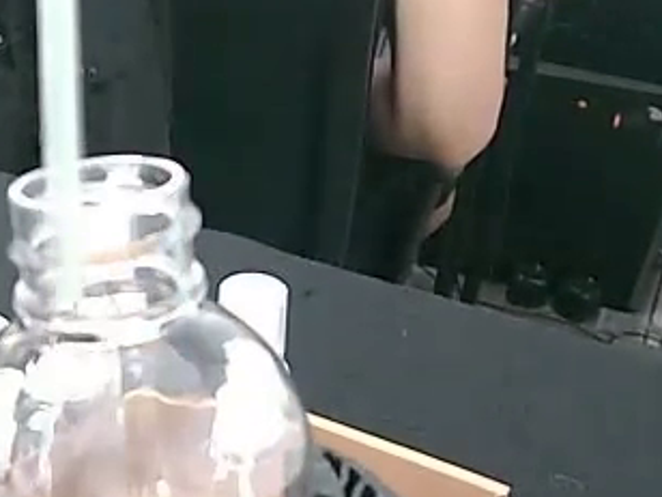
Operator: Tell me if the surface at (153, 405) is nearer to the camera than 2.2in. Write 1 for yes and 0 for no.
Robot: 0
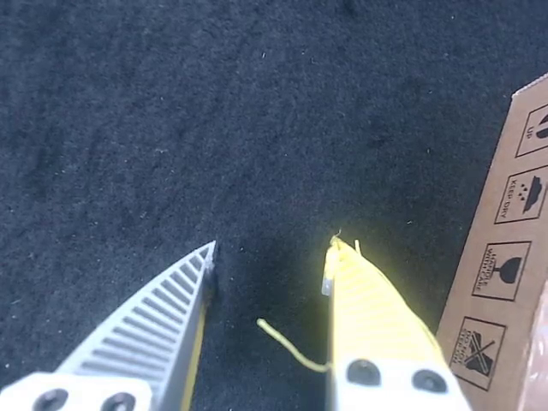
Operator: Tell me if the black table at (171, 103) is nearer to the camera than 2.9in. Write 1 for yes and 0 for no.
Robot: 0
